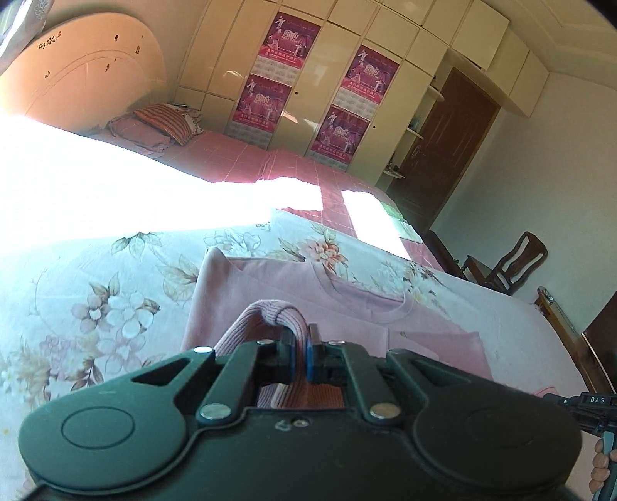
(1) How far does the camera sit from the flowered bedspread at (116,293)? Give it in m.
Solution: 0.28 m, roughly.
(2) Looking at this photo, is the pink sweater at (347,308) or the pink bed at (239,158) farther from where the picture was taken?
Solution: The pink bed sits farther back.
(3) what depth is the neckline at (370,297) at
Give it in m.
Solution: The neckline at (370,297) sits about 0.46 m away.
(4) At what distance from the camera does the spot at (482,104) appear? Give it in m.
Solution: The depth is 2.57 m.
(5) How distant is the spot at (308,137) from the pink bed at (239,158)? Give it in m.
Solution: My estimate is 1.04 m.
